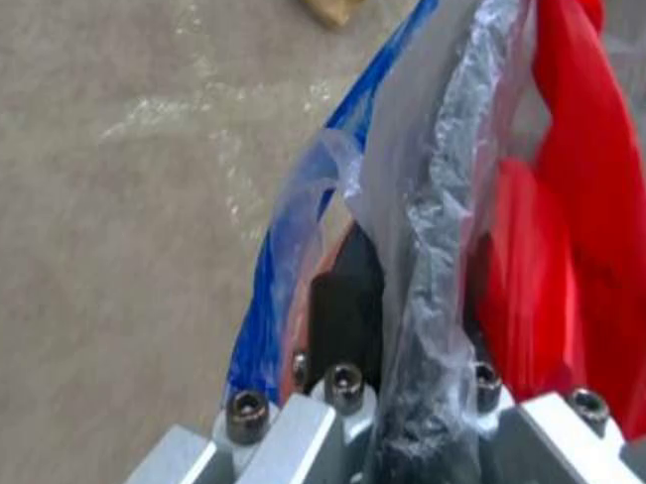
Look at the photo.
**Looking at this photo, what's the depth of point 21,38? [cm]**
55.0

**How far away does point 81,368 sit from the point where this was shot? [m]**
0.450

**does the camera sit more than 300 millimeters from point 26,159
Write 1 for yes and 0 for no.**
1

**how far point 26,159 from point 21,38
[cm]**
12.0

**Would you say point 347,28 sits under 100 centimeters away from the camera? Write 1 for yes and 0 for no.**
1

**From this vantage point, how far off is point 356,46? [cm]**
75.1

